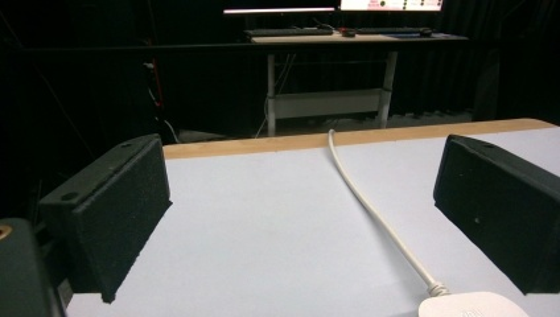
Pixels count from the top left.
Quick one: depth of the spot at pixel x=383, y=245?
27.3 centimetres
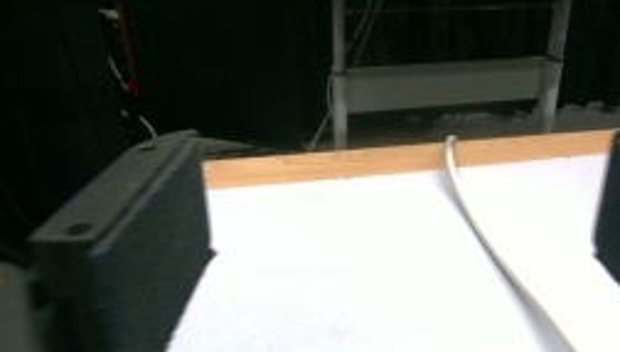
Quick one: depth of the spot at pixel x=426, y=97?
195.6 centimetres
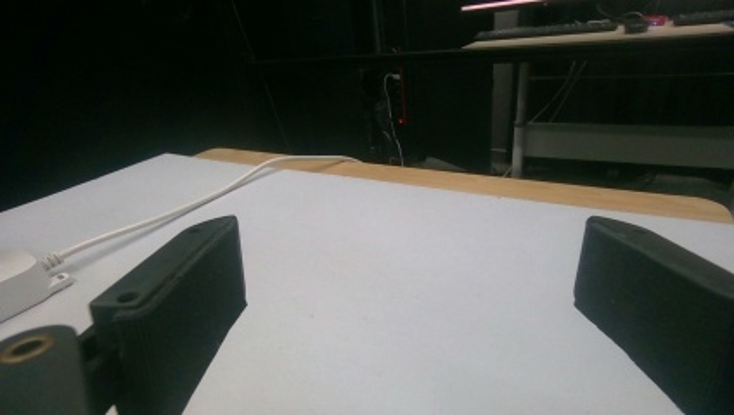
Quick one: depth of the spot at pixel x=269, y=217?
41.7 centimetres
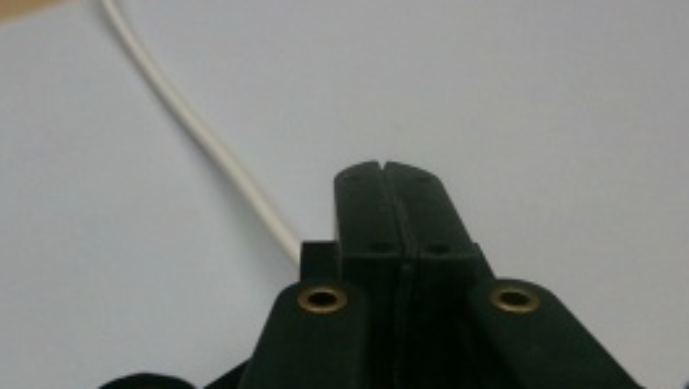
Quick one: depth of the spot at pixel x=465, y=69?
30.7 centimetres
